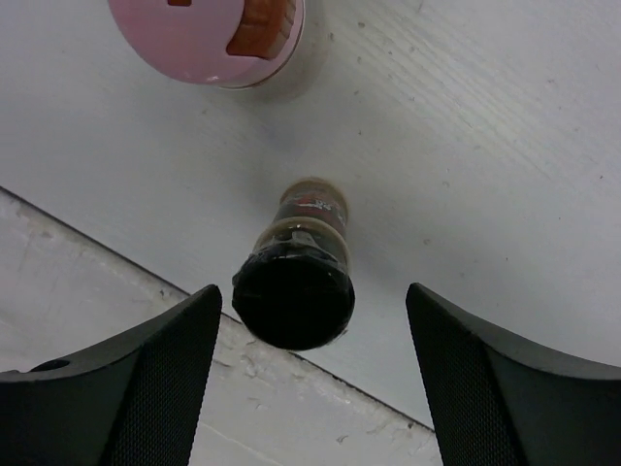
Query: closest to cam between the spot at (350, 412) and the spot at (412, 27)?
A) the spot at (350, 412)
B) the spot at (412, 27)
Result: B
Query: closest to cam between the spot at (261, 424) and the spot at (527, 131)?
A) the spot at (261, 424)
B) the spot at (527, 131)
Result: B
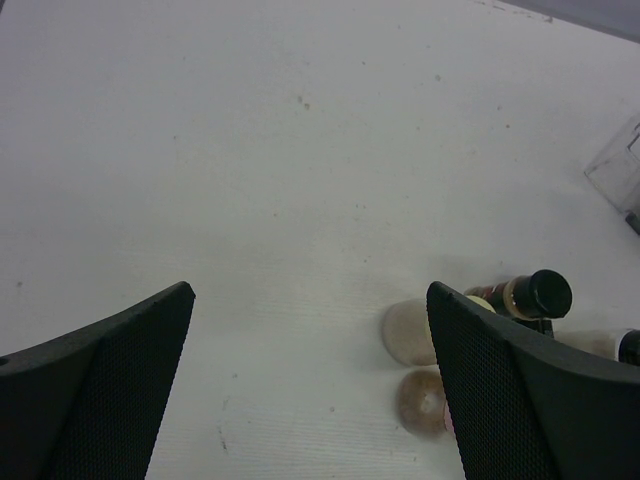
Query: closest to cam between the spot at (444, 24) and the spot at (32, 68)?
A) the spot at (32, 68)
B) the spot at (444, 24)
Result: A
